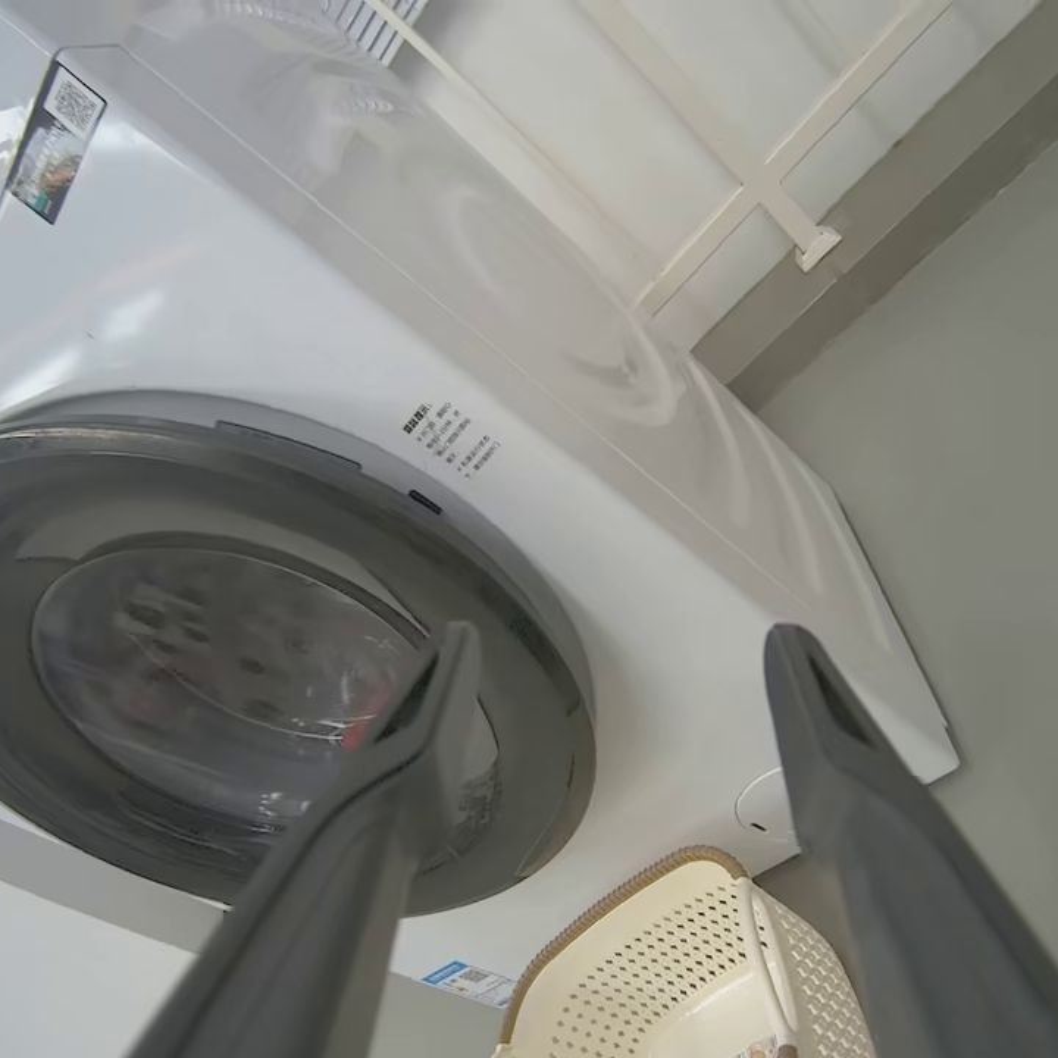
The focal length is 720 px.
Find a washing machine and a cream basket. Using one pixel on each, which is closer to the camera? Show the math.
Washing machine: pixel (191, 406), depth ≈ 37.5 cm
Cream basket: pixel (641, 989), depth ≈ 65.0 cm
Comparison: 37.5 < 65.0
Closer to the camera: washing machine
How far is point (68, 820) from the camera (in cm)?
56.2
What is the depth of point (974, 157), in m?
0.994
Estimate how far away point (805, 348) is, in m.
1.162
